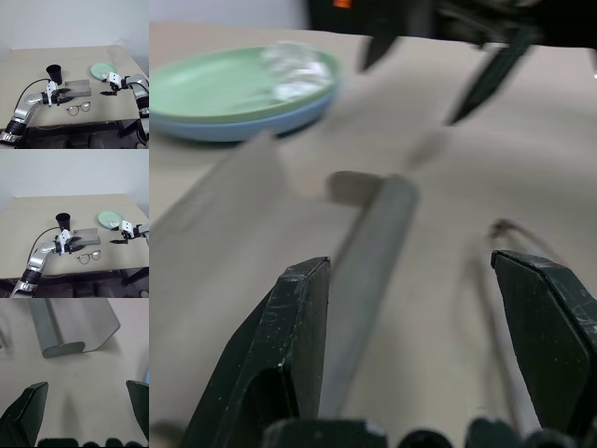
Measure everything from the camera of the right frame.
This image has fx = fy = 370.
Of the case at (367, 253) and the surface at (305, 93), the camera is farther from the surface at (305, 93).
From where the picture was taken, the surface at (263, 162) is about 20.2 centimetres away.
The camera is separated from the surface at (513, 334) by 9.1 centimetres.
